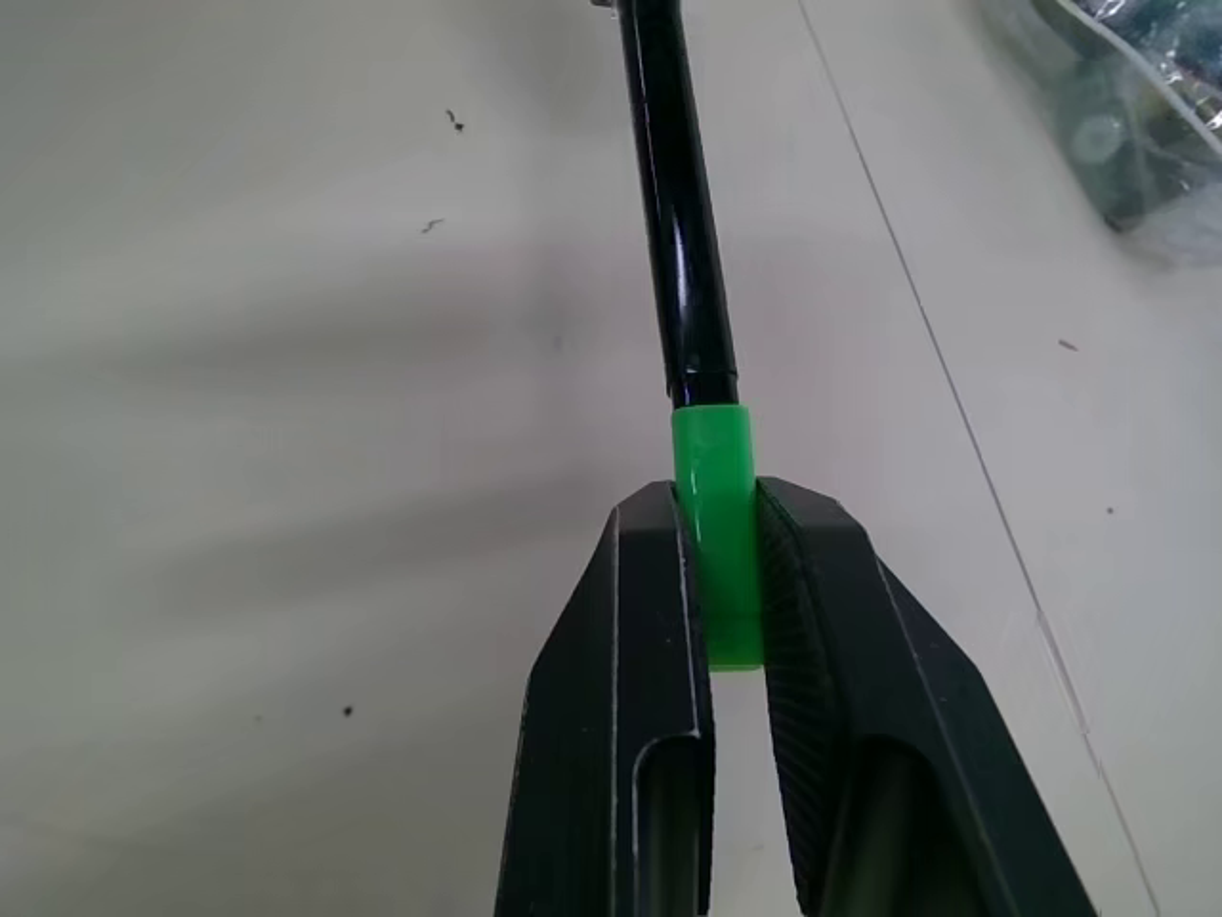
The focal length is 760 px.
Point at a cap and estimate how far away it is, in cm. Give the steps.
Location: (713, 459)
Opposite edges: (711, 406), (724, 670)
Size in pixels = sqrt((724 - 711)**2 + (670 - 406)**2) = 264 px
Actual size ~ 3.3 cm
Depth = focal length * actual size / size in pixels = 760 * 3.3 / 264 = 9.5 cm
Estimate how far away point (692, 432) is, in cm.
9.8
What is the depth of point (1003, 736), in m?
0.06
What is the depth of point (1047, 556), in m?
0.26
